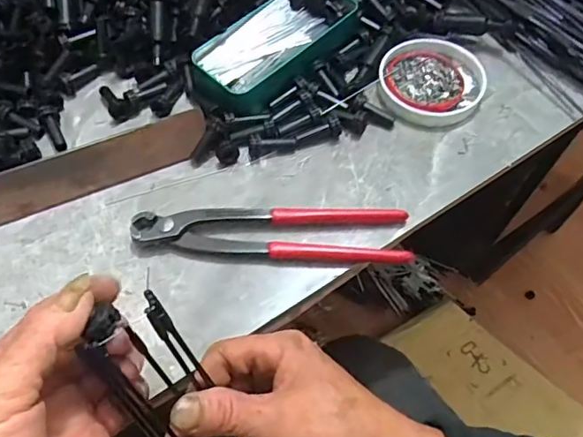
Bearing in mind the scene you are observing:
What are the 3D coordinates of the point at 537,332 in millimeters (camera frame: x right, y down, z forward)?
(545, 253, 1173)

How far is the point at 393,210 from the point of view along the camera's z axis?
1.311ft

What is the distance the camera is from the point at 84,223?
1.315 feet

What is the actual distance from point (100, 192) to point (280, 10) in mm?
234

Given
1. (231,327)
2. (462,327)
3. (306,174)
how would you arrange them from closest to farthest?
(231,327) → (306,174) → (462,327)

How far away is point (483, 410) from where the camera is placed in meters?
1.148

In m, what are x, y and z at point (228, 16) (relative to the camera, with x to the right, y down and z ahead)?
(-0.057, -0.181, 0.477)

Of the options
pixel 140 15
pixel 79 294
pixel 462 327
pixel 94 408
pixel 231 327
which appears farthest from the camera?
pixel 462 327

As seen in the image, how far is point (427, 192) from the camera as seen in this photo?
1.362 ft

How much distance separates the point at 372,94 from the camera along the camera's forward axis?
1.551 ft

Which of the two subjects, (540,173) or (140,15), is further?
(540,173)

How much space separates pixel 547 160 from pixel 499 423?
2.059ft

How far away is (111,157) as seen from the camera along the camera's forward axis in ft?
1.359

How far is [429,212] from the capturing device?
1.325 feet

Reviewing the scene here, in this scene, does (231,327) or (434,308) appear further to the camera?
(434,308)

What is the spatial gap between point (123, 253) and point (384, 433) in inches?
8.95

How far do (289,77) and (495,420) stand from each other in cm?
98.6

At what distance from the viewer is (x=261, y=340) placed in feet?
0.945

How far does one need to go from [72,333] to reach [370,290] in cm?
103.9

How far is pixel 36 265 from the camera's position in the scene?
1.248ft

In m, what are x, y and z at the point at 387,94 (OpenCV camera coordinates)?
(0.083, -0.107, 0.464)

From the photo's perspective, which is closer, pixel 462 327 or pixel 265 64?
pixel 265 64

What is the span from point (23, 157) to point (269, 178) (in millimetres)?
197
